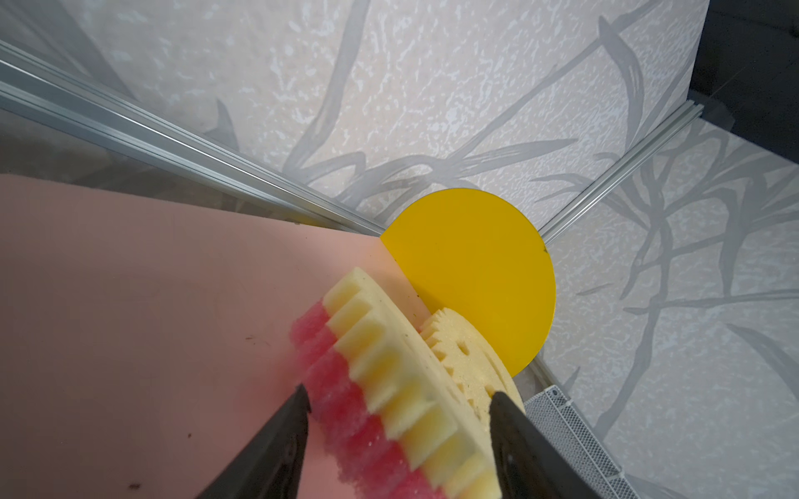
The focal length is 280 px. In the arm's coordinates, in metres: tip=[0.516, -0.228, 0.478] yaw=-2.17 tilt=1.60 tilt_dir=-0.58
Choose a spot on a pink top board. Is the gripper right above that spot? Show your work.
Pink top board: at (154, 297)
Where the gripper would land: (298, 491)
Offset right in the image ≈ -0.089 m
Offset up in the image ≈ 0.038 m
Image right, in the arm's axes = (cos(yaw), sin(yaw)) = (cos(-2.17), sin(-2.17)) = (-0.564, -0.826)
Image up, in the arm's axes = (-sin(yaw), cos(yaw)) = (0.826, -0.564)
Move = offset right · image right + offset up · image up = -0.089 · (-0.564, -0.826) + 0.038 · (0.826, -0.564) = (0.082, 0.052) m
New position = tip + move = (0.516, -0.228) + (0.082, 0.052) = (0.598, -0.176) m
Length of the move = √(0.082² + 0.052²) = 0.097 m
Lined up (within 0.02 m)? 0.097 ≥ 0.02, so no
